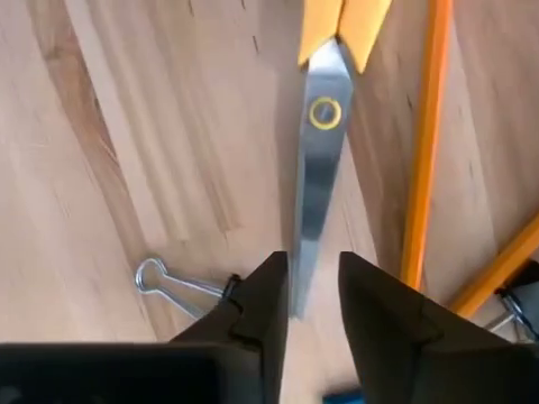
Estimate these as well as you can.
Q: By how much should the gripper move forward to bring its tips level with the orange wooden pencil at <413, 236>?
A: 2.2 cm.
Q: Does reaching the orange wooden pencil at <413, 236> mean moving the hand left or right?
A: Right.
